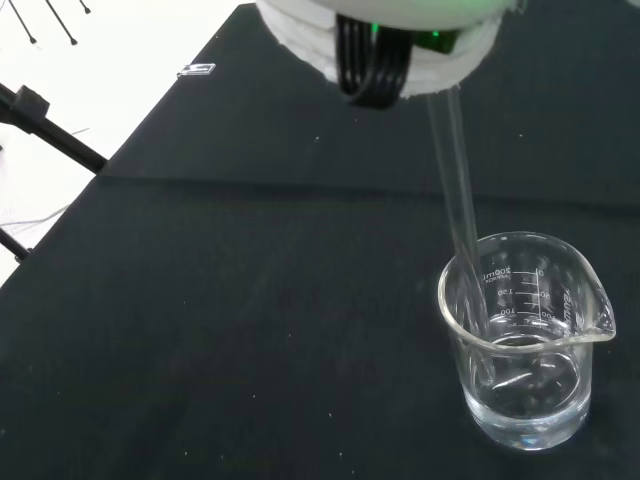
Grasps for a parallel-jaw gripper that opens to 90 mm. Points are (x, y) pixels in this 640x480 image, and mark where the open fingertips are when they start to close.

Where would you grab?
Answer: [[427, 328], [628, 321]]

